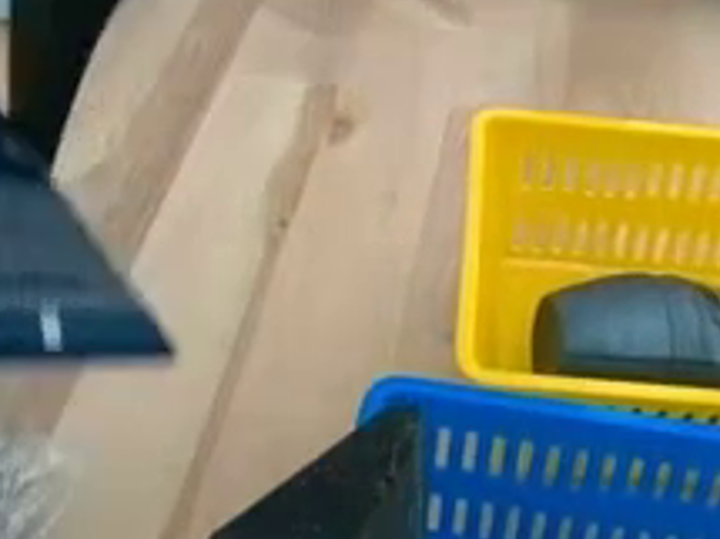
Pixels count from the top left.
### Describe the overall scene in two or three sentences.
Two brightly coloured plastic baskets, one yellow and one blue, sit on a pale wood-grain surface at the right. The yellow one has a dark, rounded object in it. Dark angular shapes reach in from the left and bottom edges, and some crinkly clear material shows in the lower left corner.

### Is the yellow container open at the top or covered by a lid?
It is open at the top, with no lid.

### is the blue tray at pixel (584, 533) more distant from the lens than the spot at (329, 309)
No

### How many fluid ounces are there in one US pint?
16 fluid ounces

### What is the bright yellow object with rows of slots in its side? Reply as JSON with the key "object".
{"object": "plastic basket"}

